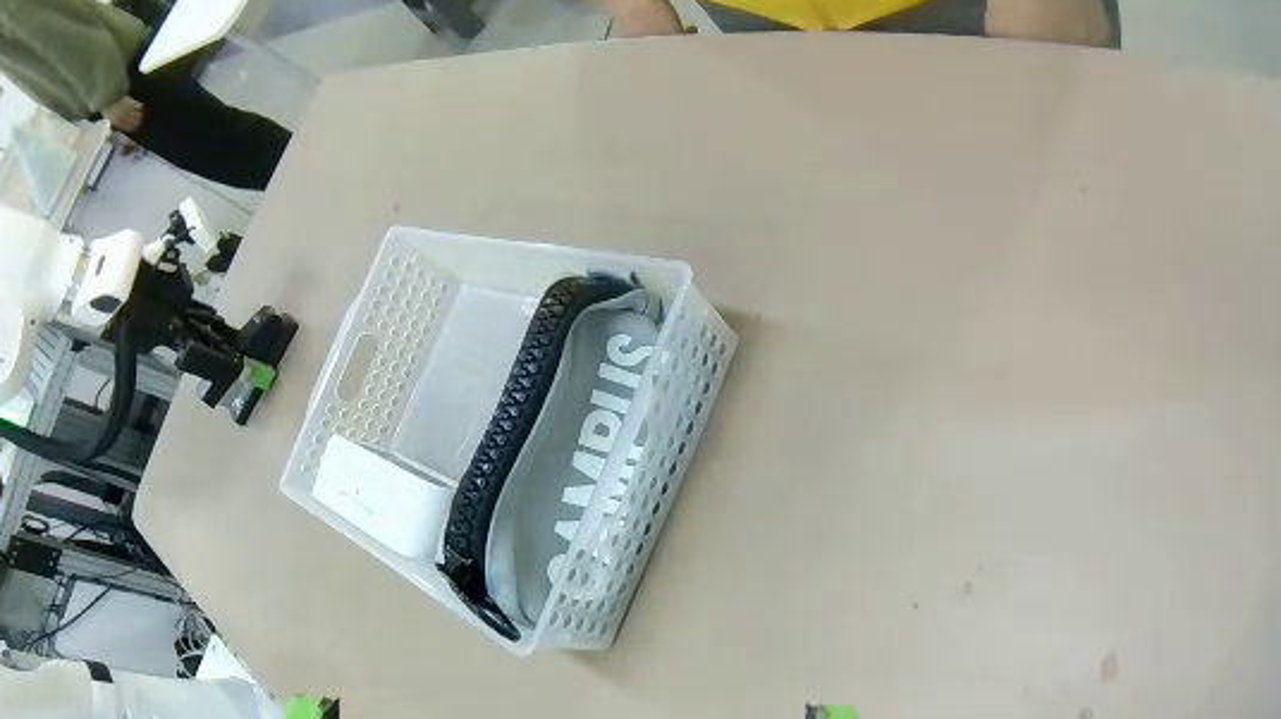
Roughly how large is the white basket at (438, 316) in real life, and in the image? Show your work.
True size ~ 21.4 cm
Opposite edges: (430, 594), (577, 249)
Apparent size = sqrt((577 - 430)**2 + (594 - 249)**2) = 375 px
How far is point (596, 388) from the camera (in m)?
0.454
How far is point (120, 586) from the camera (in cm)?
225.0
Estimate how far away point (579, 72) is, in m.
0.648
